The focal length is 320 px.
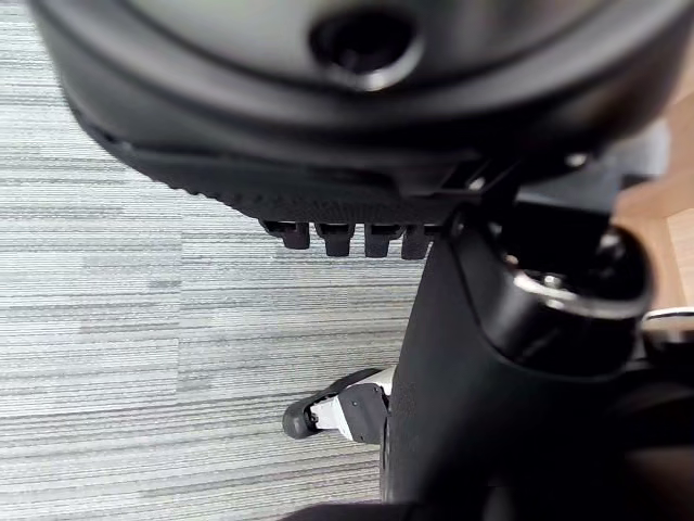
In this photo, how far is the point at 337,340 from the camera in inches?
21.98

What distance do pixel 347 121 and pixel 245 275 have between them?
1.757ft

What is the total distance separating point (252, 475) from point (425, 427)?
547 millimetres

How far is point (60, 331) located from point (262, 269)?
30.5 cm

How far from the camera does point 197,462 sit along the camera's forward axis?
48.9 cm

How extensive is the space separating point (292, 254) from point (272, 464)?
0.337 m

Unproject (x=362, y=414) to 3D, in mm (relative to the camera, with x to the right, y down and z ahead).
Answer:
(2, 156, 370)

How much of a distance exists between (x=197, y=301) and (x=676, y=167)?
724 millimetres

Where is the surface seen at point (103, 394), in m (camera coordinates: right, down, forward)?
(-0.380, 0.173, 0.479)

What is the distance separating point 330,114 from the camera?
45 mm

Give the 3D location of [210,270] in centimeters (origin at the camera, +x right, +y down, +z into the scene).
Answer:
(-24.7, -1.1, 53.6)

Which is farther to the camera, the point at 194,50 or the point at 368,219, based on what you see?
the point at 368,219

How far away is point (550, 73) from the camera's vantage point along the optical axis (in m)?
0.040

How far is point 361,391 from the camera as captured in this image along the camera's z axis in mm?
375

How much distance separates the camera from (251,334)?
1.747ft

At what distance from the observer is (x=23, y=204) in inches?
19.62

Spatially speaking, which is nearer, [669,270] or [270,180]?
[270,180]

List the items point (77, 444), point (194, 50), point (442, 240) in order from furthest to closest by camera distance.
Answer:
1. point (77, 444)
2. point (442, 240)
3. point (194, 50)

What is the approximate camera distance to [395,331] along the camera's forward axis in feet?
1.905

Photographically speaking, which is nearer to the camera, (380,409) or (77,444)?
(380,409)

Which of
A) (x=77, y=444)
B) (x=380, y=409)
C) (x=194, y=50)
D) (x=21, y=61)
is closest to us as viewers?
(x=194, y=50)

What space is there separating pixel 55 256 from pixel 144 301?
0.483 feet

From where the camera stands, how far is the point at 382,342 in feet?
1.880
